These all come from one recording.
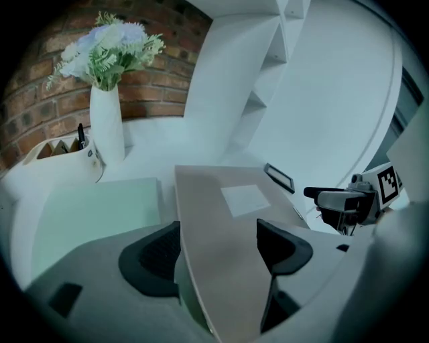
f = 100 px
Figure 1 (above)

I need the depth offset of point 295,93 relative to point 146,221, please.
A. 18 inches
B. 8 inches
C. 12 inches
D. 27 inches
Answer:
B. 8 inches
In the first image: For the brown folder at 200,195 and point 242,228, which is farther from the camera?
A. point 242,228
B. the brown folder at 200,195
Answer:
B. the brown folder at 200,195
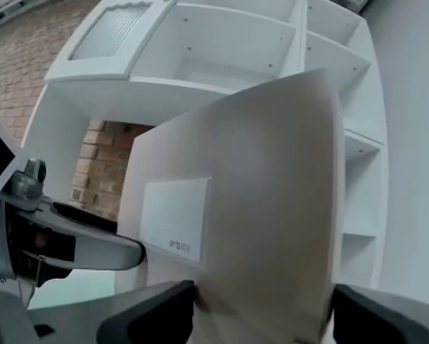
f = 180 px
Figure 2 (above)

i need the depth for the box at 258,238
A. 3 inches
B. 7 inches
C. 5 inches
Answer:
A. 3 inches
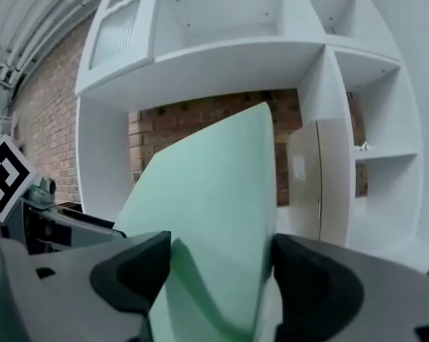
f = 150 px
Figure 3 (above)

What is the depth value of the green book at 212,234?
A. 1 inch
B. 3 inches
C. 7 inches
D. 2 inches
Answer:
B. 3 inches
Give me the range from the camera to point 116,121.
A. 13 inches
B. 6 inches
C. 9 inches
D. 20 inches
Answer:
D. 20 inches
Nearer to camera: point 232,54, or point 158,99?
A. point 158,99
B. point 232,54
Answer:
B. point 232,54
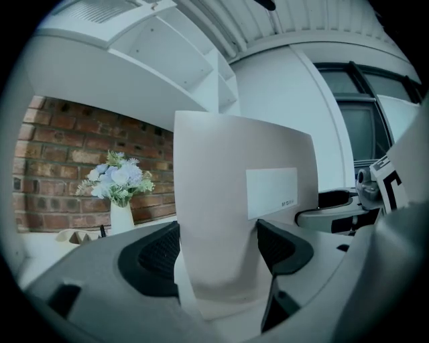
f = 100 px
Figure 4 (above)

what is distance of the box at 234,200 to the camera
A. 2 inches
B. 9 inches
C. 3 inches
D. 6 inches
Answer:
C. 3 inches
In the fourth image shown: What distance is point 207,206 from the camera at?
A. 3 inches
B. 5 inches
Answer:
A. 3 inches
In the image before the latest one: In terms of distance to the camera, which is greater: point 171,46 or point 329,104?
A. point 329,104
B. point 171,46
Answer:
B. point 171,46
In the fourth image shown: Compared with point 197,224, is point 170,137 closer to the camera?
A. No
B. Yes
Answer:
A. No
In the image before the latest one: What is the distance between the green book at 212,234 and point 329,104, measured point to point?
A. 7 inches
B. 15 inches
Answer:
B. 15 inches
